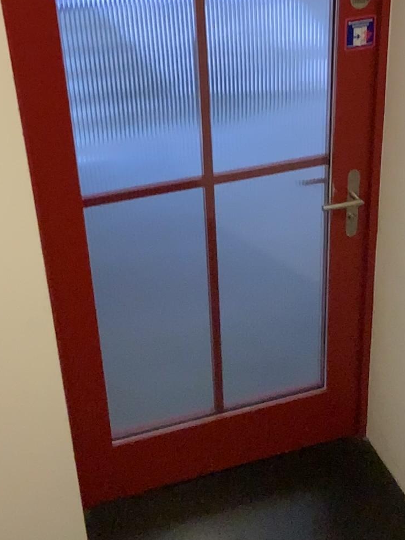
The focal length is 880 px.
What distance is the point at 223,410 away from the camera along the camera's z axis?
306 cm

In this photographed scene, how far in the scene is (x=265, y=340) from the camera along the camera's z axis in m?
3.68

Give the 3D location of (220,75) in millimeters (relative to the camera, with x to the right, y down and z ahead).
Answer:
(77, -873, 3923)

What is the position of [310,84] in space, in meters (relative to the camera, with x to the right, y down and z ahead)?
(0.43, -0.73, 3.44)

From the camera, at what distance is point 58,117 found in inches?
89.2

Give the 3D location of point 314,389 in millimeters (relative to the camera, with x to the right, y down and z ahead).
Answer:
(395, 418, 3142)

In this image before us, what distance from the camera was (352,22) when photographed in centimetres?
236

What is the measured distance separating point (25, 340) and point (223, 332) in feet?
5.36

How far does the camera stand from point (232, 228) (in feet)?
13.5

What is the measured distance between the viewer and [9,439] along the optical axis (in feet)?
7.60

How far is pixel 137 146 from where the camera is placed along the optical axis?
4.32 metres

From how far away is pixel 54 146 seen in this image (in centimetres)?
229

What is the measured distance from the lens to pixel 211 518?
2.93m
